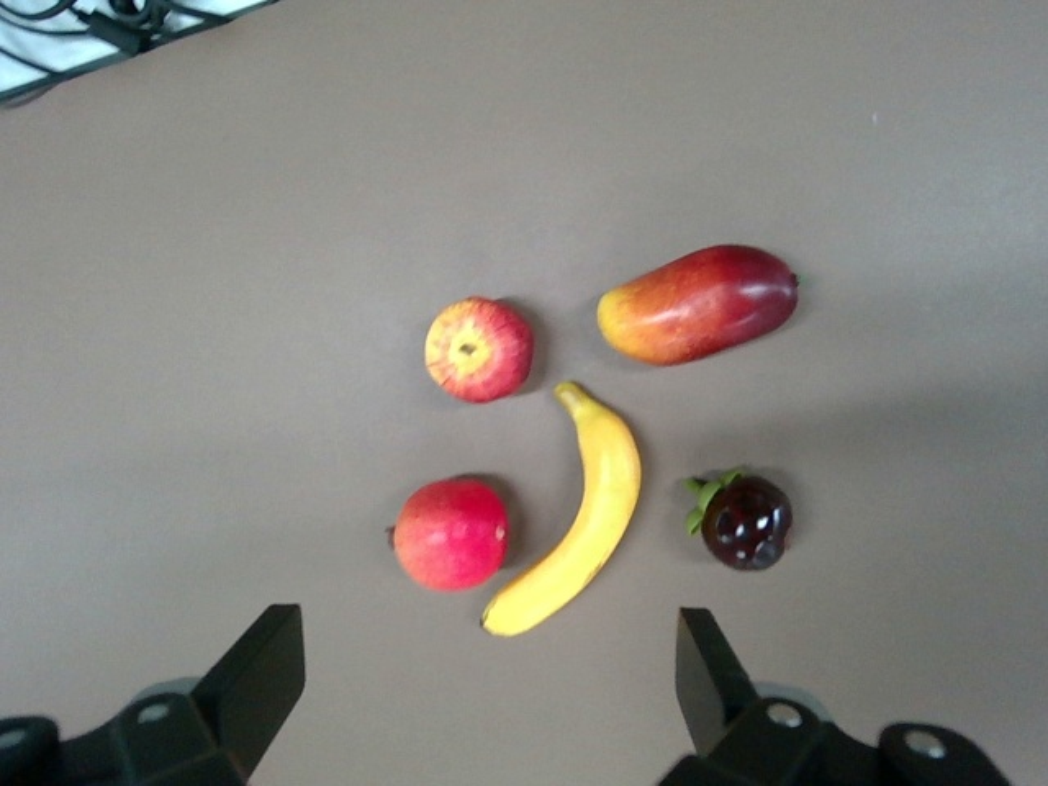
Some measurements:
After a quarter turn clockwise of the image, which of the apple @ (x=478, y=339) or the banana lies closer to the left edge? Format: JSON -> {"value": "the banana"}
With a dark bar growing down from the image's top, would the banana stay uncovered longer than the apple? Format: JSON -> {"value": "yes"}
